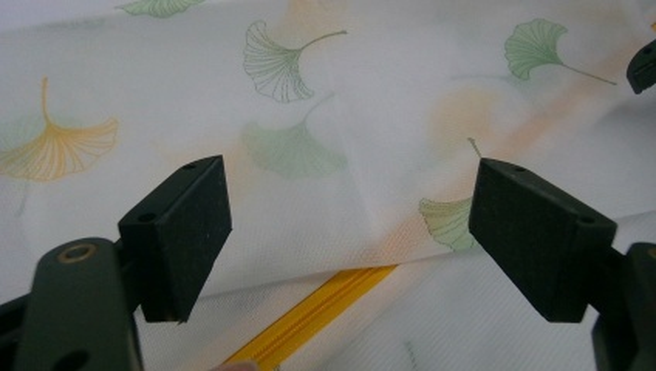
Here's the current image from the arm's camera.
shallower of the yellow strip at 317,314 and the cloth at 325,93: the yellow strip
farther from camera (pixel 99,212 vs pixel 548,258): pixel 99,212
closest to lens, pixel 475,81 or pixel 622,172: pixel 622,172
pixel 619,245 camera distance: 13.7 cm
